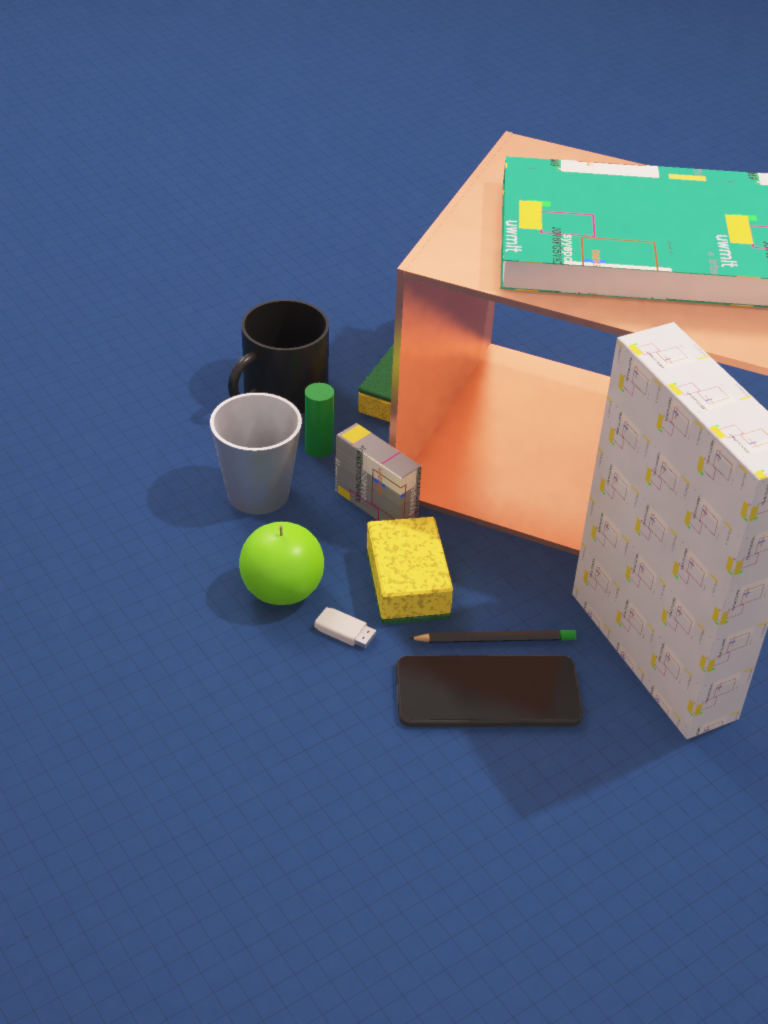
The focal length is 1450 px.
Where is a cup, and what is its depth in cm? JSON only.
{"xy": [256, 468], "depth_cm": 129.8}
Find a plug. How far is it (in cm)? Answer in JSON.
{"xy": [344, 627], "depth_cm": 123.3}
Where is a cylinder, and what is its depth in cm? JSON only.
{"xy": [319, 420], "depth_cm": 138.0}
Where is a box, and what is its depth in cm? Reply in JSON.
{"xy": [679, 528], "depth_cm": 109.0}
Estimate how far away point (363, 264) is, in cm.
166.5
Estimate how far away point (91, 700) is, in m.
1.18
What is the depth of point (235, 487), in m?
1.33
